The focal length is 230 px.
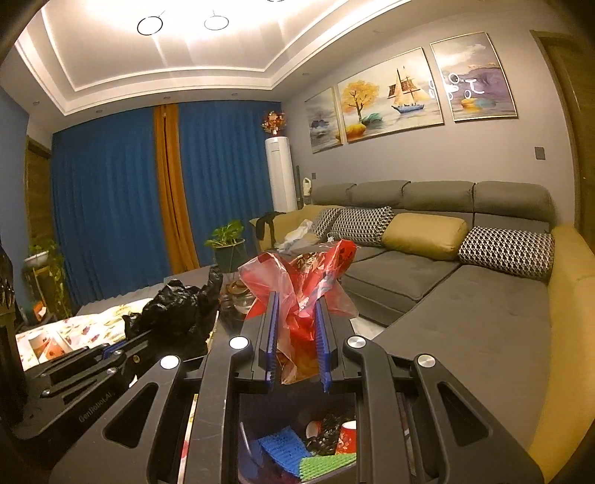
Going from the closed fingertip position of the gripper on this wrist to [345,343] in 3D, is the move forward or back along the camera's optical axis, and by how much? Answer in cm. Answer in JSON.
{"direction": "back", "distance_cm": 5.2}

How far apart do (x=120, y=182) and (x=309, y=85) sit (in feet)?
9.28

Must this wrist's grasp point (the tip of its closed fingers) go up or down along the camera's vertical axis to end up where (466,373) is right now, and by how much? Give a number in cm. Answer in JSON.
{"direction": "down", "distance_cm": 32.7}

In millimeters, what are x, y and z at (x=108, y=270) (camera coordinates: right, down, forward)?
(-2425, 343, 2200)

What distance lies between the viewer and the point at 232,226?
129.4cm

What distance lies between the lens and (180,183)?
2.66 m

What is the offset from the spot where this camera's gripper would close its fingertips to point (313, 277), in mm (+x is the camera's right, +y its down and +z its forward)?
(8, -17, 1)

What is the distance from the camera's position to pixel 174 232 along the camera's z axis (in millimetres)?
2704

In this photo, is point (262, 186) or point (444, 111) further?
point (262, 186)

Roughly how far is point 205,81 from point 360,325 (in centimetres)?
316.1

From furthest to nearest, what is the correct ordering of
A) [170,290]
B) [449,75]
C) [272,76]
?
[272,76] → [449,75] → [170,290]

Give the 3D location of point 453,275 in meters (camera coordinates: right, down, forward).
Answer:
(0.874, 0.176, 1.060)

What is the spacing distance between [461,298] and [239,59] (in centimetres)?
313.8

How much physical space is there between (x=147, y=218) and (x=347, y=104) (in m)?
2.79

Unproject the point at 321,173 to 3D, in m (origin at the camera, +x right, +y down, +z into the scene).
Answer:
(0.325, -0.933, 2.967)

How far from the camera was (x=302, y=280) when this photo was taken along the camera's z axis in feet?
0.43

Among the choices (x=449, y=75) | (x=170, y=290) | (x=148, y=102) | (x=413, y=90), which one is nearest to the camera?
(x=170, y=290)

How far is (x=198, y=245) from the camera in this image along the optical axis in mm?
2877

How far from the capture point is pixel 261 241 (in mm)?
2652

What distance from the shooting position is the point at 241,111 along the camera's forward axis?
9.699 feet

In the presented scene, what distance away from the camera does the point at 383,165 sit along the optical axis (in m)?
2.13

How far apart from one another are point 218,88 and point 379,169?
7.412 feet

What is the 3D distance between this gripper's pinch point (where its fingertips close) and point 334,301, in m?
0.02

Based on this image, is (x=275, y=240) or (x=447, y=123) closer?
(x=447, y=123)

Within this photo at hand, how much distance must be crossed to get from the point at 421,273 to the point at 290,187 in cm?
235.0

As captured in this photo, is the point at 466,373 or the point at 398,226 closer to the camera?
the point at 466,373

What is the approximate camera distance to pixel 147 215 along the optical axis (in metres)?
2.47
